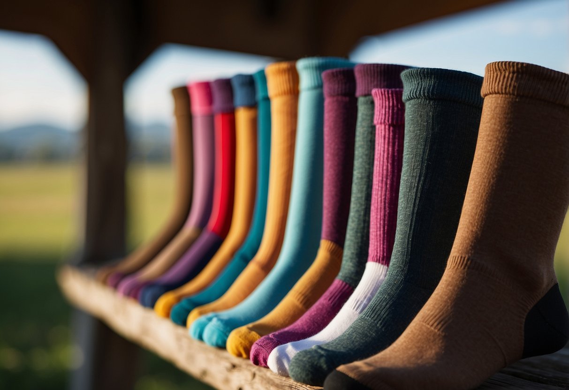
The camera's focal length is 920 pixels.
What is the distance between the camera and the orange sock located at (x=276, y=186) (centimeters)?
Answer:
about 120.5 centimeters
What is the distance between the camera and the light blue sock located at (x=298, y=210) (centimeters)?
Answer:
about 115.1 centimeters
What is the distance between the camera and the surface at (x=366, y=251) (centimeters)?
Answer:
about 104.8 centimeters
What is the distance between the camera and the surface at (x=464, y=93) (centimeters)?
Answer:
about 95.2 centimeters
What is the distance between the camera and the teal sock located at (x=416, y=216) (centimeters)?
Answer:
about 95.8 centimeters
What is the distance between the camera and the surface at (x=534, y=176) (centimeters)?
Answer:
about 91.8 centimeters
